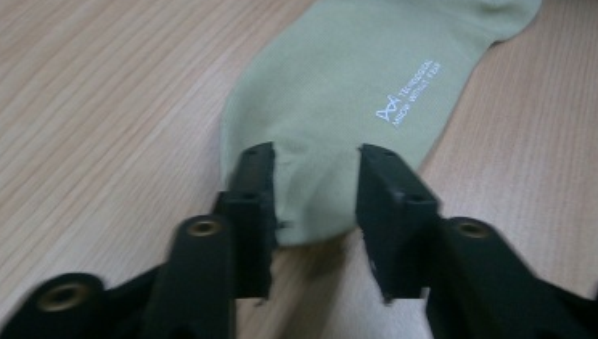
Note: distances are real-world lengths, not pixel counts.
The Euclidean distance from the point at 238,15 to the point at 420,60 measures 8.9 centimetres.
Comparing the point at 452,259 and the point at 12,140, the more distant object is the point at 12,140.
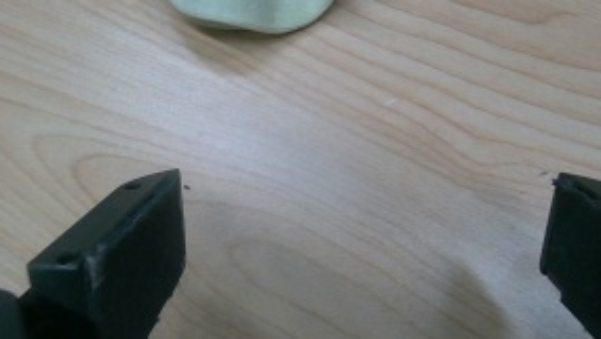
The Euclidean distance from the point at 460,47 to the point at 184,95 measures 9.2 centimetres.
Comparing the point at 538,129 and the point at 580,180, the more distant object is the point at 538,129.
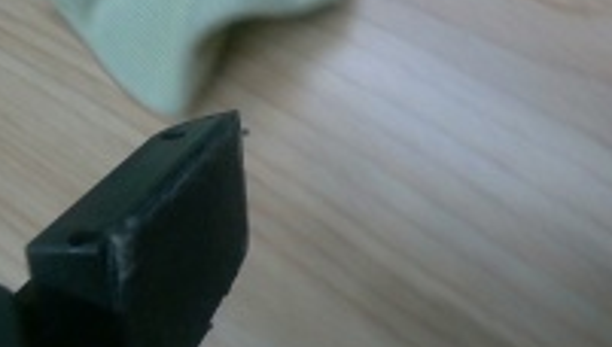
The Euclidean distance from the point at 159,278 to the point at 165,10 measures 11.1 centimetres.
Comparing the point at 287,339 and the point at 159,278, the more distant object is the point at 287,339.
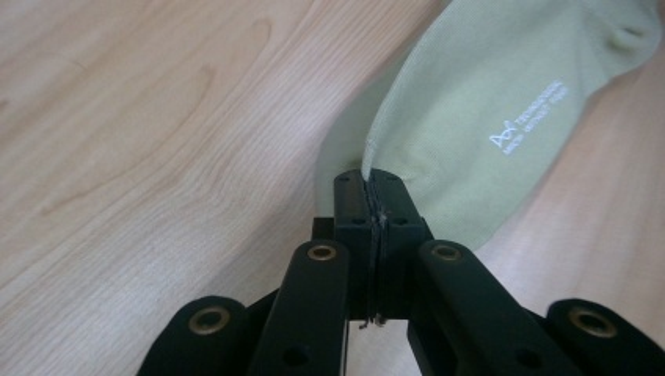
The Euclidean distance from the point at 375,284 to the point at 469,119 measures 9.2 centimetres.
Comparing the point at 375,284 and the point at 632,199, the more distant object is the point at 632,199.
